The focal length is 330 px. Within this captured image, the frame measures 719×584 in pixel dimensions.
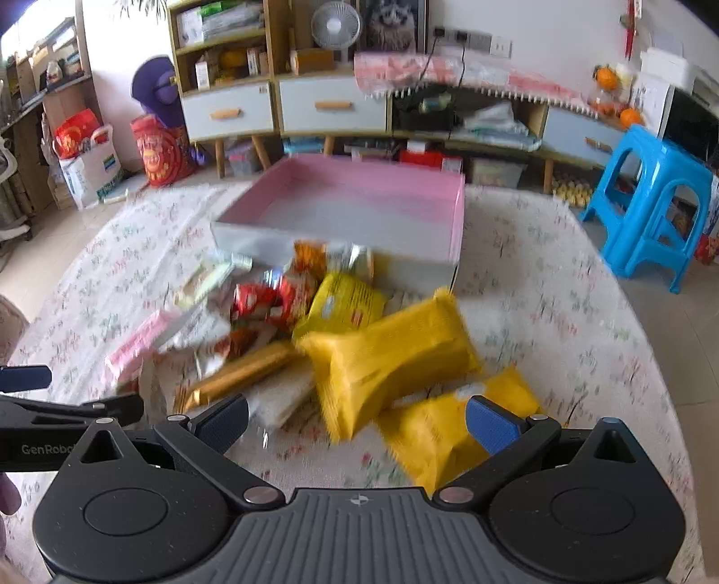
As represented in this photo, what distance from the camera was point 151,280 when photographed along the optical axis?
0.343 m

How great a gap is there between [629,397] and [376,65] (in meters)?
1.115

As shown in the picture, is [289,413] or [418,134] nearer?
[289,413]

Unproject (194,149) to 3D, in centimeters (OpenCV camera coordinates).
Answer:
(-71.7, -72.3, 118.2)

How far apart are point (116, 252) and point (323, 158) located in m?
0.337

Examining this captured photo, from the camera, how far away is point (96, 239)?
0.420m

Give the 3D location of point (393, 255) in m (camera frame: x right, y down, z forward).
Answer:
(0.028, -0.054, 0.287)

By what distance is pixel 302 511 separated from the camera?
5.1 centimetres

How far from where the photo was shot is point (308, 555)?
4.1 cm

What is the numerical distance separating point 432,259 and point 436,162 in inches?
38.32

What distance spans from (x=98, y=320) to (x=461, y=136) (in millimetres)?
1125

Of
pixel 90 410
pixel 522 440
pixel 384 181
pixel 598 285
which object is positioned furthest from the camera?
pixel 384 181

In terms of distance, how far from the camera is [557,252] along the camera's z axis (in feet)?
1.209

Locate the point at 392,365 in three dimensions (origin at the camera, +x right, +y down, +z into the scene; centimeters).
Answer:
(1.8, 2.8, 19.1)

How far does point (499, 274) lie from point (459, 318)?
137 mm

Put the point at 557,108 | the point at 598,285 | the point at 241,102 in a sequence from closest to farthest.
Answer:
the point at 598,285 < the point at 557,108 < the point at 241,102

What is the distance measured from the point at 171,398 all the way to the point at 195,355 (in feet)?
0.150

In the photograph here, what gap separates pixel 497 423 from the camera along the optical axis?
103 millimetres

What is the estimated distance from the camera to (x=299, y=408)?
23.3cm

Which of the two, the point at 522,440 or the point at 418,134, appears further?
the point at 418,134

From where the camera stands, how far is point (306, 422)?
22.6 centimetres

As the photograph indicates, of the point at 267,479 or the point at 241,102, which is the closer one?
the point at 267,479

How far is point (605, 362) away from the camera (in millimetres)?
254
